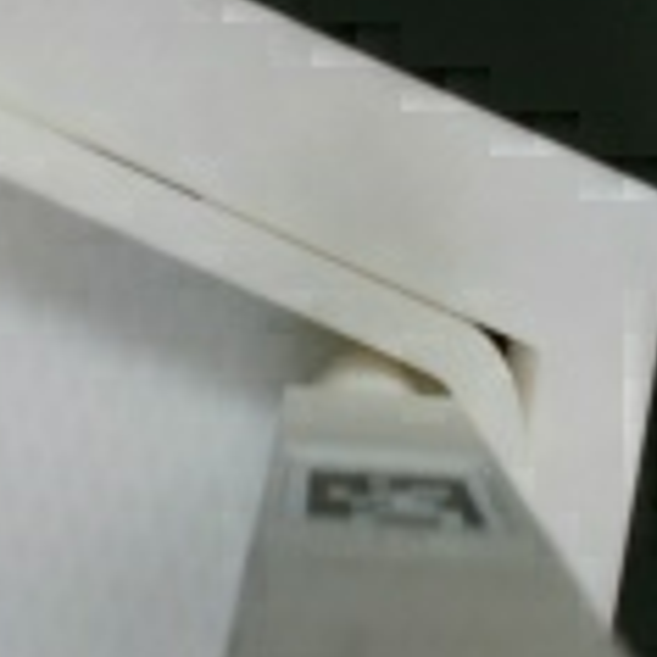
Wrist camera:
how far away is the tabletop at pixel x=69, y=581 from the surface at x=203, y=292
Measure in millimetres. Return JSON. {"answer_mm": 45}
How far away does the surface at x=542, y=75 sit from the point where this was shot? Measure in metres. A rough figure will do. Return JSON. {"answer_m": 0.18}
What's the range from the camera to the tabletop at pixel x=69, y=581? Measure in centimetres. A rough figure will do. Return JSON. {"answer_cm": 19}
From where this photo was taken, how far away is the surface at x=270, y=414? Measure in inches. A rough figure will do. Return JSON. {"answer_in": 7}
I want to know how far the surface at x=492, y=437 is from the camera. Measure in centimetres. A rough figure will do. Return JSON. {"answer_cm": 16}
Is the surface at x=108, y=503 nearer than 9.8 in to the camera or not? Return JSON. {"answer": true}
